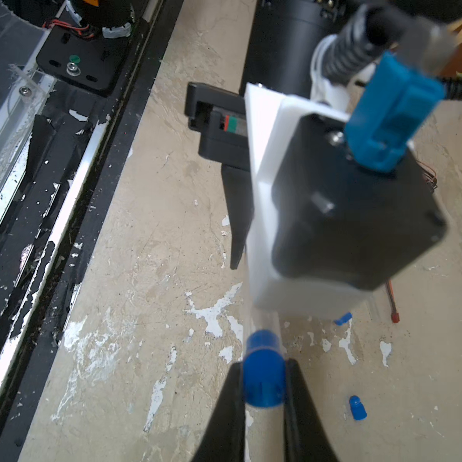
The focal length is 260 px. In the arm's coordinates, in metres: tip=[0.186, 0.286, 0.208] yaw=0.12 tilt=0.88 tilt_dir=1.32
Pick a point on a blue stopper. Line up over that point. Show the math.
Blue stopper: at (264, 388)
Where the gripper would land: (261, 377)
Offset right in the image ≈ -0.004 m
Offset up in the image ≈ -0.001 m
Image right, in the arm's axes = (cos(yaw), sin(yaw)) = (cos(0.12), sin(0.12)) = (0.993, 0.120)
Image up, in the arm's axes = (-sin(yaw), cos(yaw)) = (-0.120, 0.993)
Move = offset right × image right + offset up × image up = -0.004 × (0.993, 0.120) + (-0.001) × (-0.120, 0.993) = (-0.004, -0.001) m
Target = tip + move = (0.186, 0.286) + (-0.004, -0.001) = (0.182, 0.285) m
Length of the move = √((-0.004)² + (-0.001)²) = 0.004 m
Lined up to begin with (within 0.02 m)? 0.004 < 0.02, so yes
